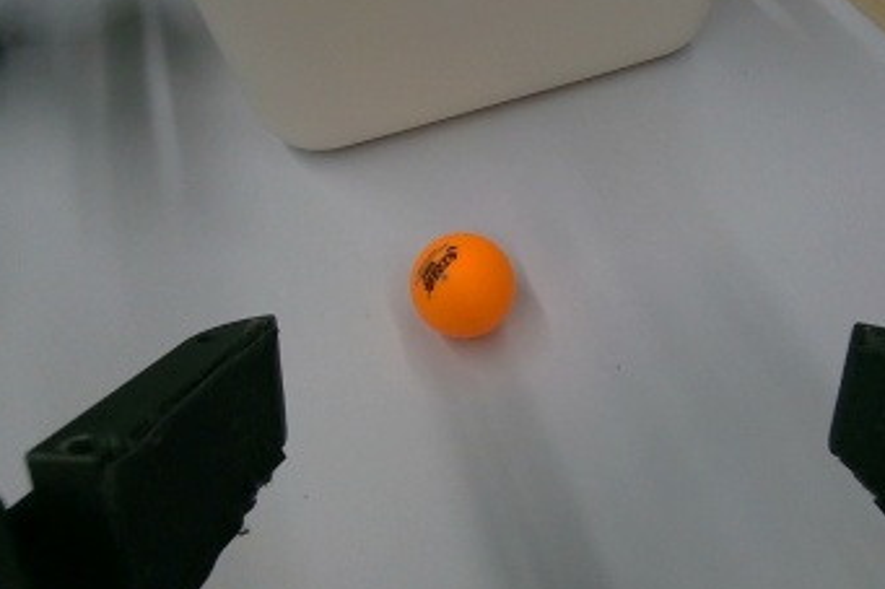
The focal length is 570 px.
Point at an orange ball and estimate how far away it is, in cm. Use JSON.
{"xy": [465, 278], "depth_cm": 20.4}
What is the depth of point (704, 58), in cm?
31.5
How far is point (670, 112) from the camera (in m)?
0.294
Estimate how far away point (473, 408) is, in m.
0.215
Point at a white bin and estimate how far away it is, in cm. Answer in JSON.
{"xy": [364, 58], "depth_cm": 23.4}
